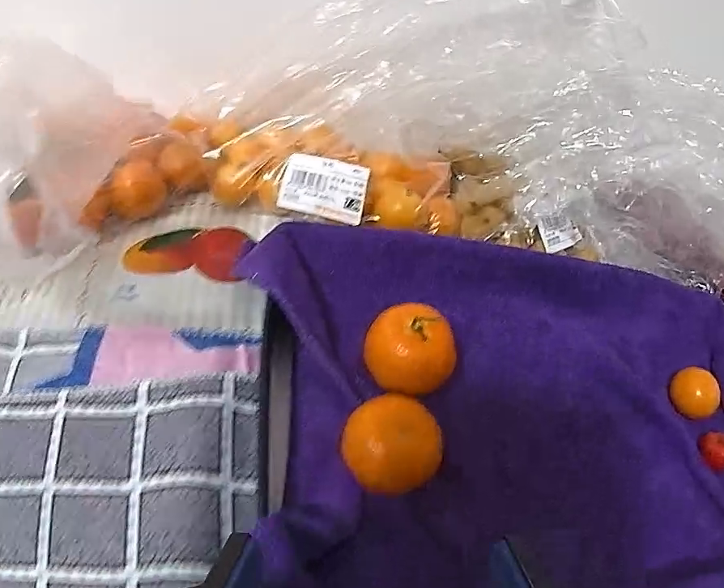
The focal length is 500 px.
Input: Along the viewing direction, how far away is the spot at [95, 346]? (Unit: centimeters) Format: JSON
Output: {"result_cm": 22.7}
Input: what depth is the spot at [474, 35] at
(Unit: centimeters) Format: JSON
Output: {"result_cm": 29.5}
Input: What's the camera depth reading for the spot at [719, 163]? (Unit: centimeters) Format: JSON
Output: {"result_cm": 26.6}
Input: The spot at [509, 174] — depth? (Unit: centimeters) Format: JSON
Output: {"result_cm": 32.1}
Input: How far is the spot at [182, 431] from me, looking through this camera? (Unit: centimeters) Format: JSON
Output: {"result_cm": 20.0}
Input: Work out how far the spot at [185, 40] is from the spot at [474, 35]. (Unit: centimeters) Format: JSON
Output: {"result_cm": 20.0}
